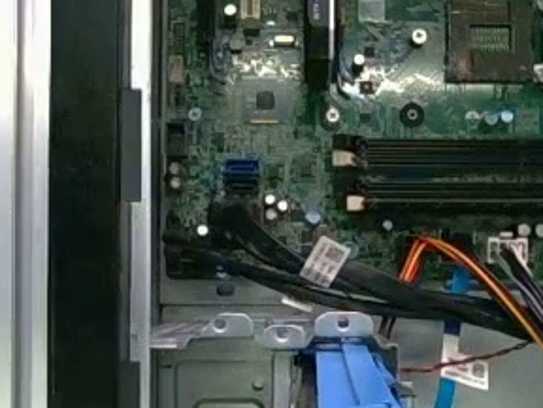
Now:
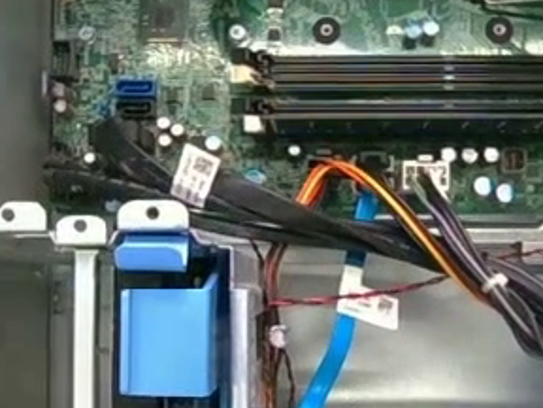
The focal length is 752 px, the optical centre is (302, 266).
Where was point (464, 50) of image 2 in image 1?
[535, 134]
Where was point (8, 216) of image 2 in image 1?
[219, 325]
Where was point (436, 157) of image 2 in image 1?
[515, 233]
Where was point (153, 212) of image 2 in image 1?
[344, 323]
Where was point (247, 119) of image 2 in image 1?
[350, 199]
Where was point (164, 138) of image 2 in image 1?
[270, 213]
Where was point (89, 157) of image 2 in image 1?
[202, 230]
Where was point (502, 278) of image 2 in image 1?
out of view
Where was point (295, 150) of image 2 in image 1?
[388, 224]
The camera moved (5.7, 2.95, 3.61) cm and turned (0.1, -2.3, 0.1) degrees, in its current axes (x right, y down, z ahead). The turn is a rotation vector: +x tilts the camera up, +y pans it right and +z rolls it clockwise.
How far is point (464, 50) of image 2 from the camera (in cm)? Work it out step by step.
In image 1: (535, 134)
Lens distortion: small
Corrected for the turn = (535, 134) rotated by (-0.1, 2.3, -0.1) degrees = (568, 133)
Disparity in x = 568 − 464 = 104 px
Pixels from centre = 568 − 302 = 266 px
Depth = (focal length × move right − pixels from centre × move ahead) / disparity = (752 × 5.7 − 266 × 3.61) / 104 = (4286.4 − 960.26) / 104 = 3326.14 / 104 = 32.0 cm
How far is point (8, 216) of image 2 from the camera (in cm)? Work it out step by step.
In image 1: (219, 325)
Lens distortion: small
Corrected for the turn = (219, 325) rotated by (-0.1, 2.3, -0.1) degrees = (250, 326)
Disparity in x = 250 − 8 = 242 px
Pixels from centre = 250 − 302 = -52 px
Depth = (focal length × move right − pixels from centre × move ahead) / disparity = (752 × 5.7 − (-52) × 3.61) / 242 = (4286.4 − (-187.72)) / 242 = 4474.12 / 242 = 18.5 cm
